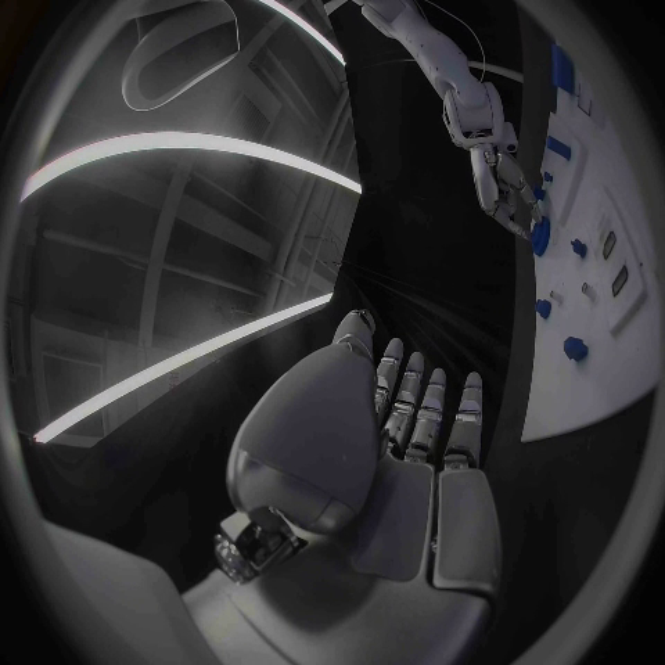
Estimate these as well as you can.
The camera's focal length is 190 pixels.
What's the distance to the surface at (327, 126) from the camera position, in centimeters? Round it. 239cm
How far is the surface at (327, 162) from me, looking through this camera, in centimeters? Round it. 249cm
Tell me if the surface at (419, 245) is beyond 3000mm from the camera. No
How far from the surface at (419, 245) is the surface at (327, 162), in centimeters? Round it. 222cm
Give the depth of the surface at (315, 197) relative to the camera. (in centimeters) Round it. 257cm
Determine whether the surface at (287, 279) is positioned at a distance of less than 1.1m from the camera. No
